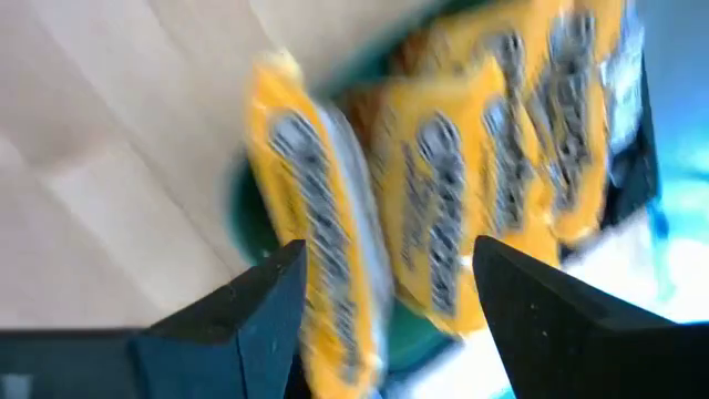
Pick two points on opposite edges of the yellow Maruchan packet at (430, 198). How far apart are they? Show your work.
Actual size ~ 11.0 cm
Endpoints: (420, 310), (441, 78)
Size in pixels = sqrt((441 - 420)**2 + (310 - 78)**2) = 233 px
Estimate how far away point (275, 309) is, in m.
0.073
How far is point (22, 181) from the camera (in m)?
0.177
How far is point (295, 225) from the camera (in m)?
0.131
